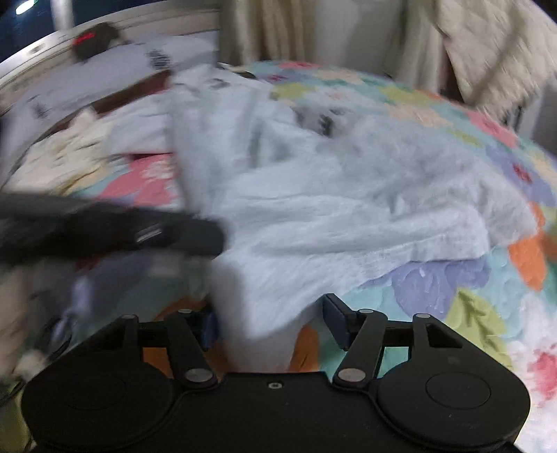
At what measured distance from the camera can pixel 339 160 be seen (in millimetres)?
247

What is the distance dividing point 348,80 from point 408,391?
0.65 meters

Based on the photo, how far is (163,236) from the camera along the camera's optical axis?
3.73 inches

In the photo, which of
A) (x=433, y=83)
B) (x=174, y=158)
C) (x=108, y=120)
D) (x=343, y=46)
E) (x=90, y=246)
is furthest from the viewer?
(x=343, y=46)

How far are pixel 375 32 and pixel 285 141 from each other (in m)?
1.23

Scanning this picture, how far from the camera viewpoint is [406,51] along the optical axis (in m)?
0.65

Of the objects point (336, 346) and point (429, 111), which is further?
point (429, 111)

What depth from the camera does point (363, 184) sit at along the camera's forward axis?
0.719 ft

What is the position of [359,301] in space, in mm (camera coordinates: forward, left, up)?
(156, -54, -38)

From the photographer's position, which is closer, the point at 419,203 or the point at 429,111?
the point at 419,203

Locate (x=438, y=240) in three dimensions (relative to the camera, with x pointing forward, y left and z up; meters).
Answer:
(0.169, -0.125, 0.002)

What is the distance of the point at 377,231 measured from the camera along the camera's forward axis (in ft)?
0.54

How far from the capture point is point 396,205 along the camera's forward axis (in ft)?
0.62

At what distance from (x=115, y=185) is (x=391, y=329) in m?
0.32

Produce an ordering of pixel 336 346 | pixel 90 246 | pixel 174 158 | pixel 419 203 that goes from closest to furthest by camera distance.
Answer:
pixel 90 246
pixel 336 346
pixel 419 203
pixel 174 158

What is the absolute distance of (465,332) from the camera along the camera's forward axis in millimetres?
131

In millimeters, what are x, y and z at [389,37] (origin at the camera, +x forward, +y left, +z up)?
(869, -563, 996)

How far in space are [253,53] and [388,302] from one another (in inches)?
41.00

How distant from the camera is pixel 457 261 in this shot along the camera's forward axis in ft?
0.55

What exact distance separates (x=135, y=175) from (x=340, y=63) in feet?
4.45

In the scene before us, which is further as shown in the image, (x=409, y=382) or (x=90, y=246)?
(x=90, y=246)

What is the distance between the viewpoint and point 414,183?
0.20m

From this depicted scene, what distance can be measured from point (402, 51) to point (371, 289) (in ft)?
3.25
